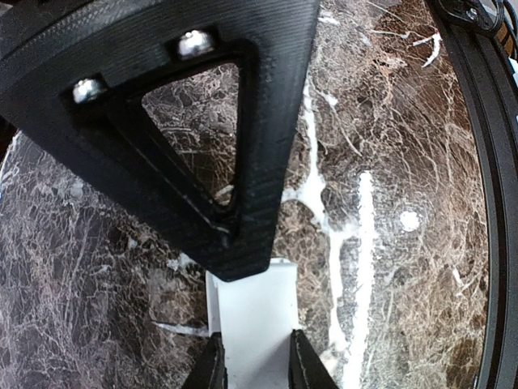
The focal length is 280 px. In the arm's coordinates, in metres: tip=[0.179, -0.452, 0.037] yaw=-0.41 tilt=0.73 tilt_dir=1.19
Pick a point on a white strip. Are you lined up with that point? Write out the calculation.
White strip: pixel (251, 304)
Where the gripper would land, going straight down: (258, 340)
Error right in the image ≈ -0.003 m
Error up in the image ≈ 0.014 m
Image right, in the arm's axes = (cos(yaw), sin(yaw)) = (cos(-0.41), sin(-0.41)) = (0.917, -0.399)
Image up, in the arm's axes = (-sin(yaw), cos(yaw)) = (0.399, 0.917)
Move = error right × image right + error up × image up = -0.003 × (0.917, -0.399) + 0.014 × (0.399, 0.917) = (0.003, 0.014) m
Goal = tip + move = (0.179, -0.452) + (0.003, 0.014) = (0.182, -0.438) m
Length of the move = √(0.003² + 0.014²) = 0.014 m
Lined up (within 0.02 m)? 0.014 < 0.02, so yes
